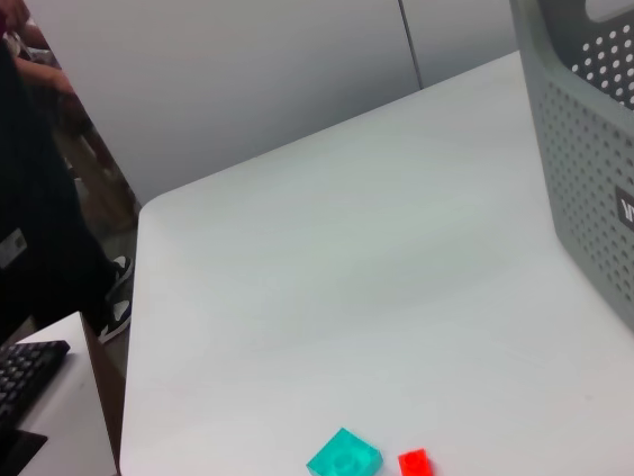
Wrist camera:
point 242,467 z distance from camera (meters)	0.416
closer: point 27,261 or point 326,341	point 326,341
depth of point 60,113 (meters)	2.124
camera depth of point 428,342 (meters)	0.444
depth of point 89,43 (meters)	0.771
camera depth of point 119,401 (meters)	0.918
